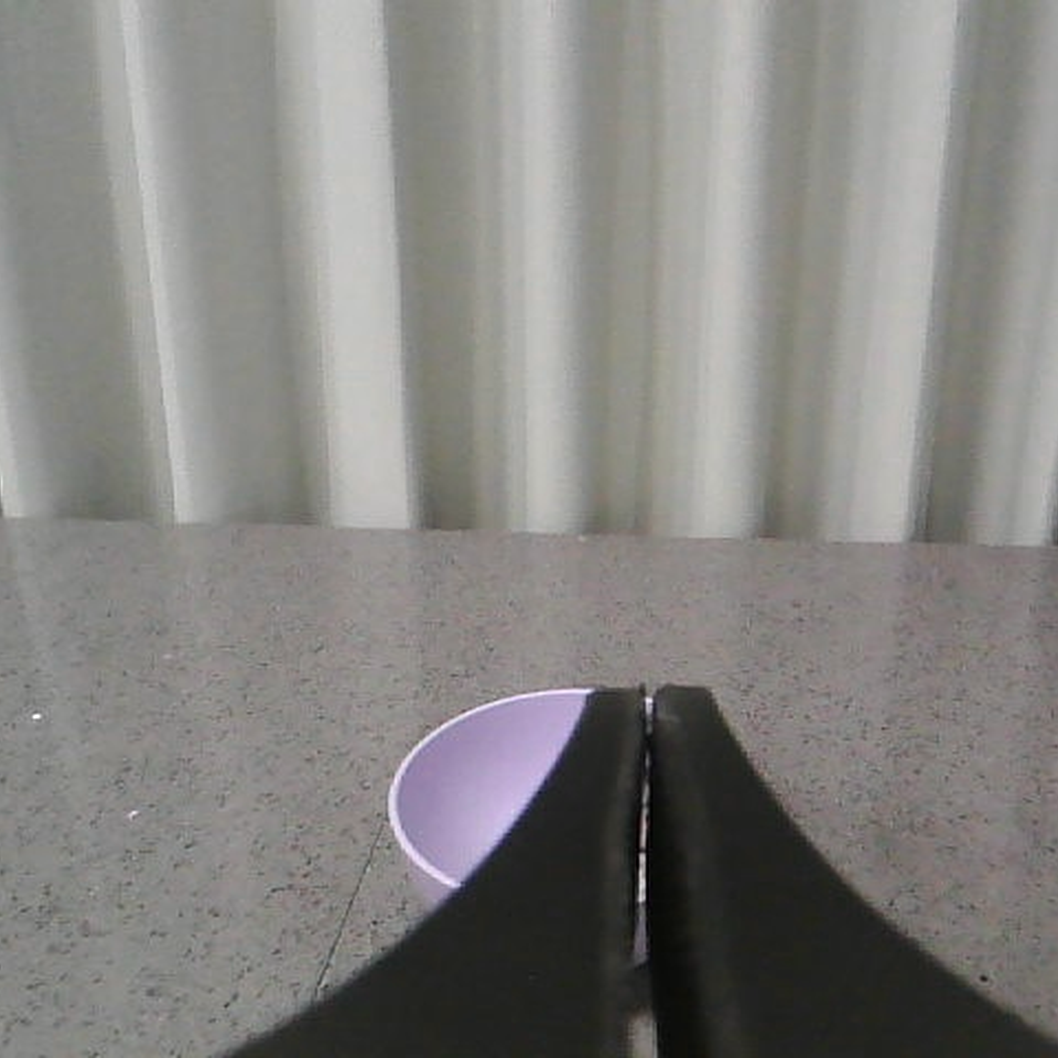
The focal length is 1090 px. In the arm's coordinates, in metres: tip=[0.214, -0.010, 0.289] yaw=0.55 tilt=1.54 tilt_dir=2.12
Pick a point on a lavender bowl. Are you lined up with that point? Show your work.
Lavender bowl: at (479, 805)
Going straight down, the gripper lands: below the image
Offset right in the image ≈ -0.063 m
Offset up in the image ≈ 0.258 m
Image right, in the arm's axes = (cos(yaw), sin(yaw)) = (cos(0.55), sin(0.55)) = (0.853, 0.523)
Image up, in the arm's axes = (-sin(yaw), cos(yaw)) = (-0.523, 0.853)
Move = offset right × image right + offset up × image up = -0.063 × (0.853, 0.523) + 0.258 × (-0.523, 0.853) = (-0.189, 0.187) m
Goal = tip + move = (0.214, -0.010) + (-0.189, 0.187) = (0.025, 0.177) m
Length of the move = √((-0.189)² + 0.187²) = 0.266 m
Lined up (within 0.02 m)? 0.266 ≥ 0.02, so no
